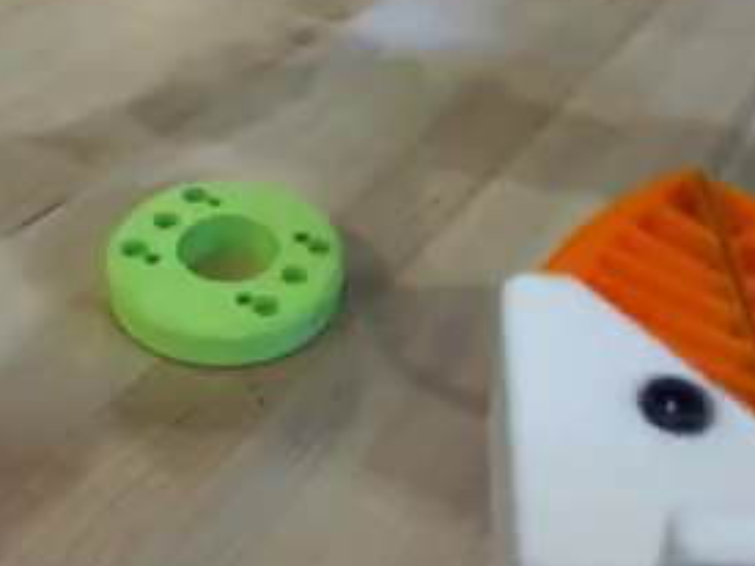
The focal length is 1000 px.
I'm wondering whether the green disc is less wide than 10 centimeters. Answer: yes
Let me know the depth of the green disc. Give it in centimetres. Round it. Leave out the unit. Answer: 40
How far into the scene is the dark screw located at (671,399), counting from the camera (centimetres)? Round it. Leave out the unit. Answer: 12
